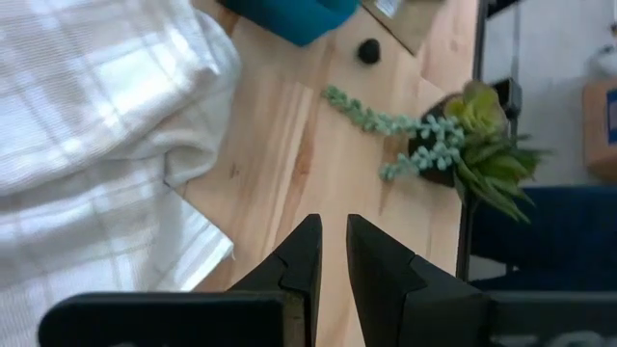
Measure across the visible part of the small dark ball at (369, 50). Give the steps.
Physical size ≈ 2.6 cm
Endpoints: (369, 39), (369, 64)
Apparent size = 64 - 39 = 25 px
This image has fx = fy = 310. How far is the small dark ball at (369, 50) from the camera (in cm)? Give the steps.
Depth = focal length * physical size / apparent size = 310 * 2.6 / 25 = 32.2 cm
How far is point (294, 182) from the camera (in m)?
0.286
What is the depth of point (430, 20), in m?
0.406
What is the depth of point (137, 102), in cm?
19.6
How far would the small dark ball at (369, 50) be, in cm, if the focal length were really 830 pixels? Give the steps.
Depth = focal length * physical size / apparent size = 830 * 2.6 / 25 = 86.3 cm
